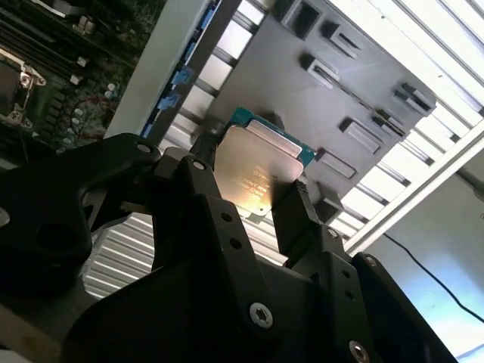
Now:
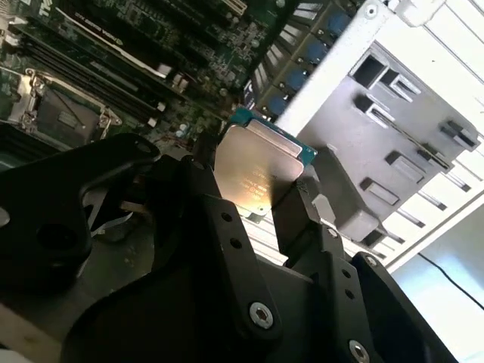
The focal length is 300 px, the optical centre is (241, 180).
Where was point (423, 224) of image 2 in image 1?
[388, 202]
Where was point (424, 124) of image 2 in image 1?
[377, 87]
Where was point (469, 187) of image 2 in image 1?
[432, 161]
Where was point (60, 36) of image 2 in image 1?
out of view
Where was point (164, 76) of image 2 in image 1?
[64, 15]
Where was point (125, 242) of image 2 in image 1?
hidden
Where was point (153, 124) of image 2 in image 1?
[75, 82]
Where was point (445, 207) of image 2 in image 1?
[408, 183]
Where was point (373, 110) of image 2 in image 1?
[316, 68]
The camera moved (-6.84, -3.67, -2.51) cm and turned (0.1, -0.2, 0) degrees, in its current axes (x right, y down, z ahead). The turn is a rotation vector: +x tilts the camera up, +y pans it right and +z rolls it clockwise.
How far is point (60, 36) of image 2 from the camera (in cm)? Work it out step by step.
In image 1: out of view, so can't triangulate
Depth ≈ 29.0 cm
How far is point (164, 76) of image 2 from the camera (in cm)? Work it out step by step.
In image 1: (64, 15)
Lens distortion: small
With the camera's turn undone = (64, 15) rotated by (-0.1, 0.2, 0) degrees = (66, 16)
Disparity in x = 66 − 164 = -98 px
Pixels from centre = 66 − 241 = -175 px
Depth = (focal length × move right − pixels from centre × move ahead) ÷ disparity = (300 × (-6.84) − (-175) × (-2.51)) ÷ (-98) = (-2052 − 439.25) ÷ (-98) = -2491.25 ÷ (-98) = 25.4 cm
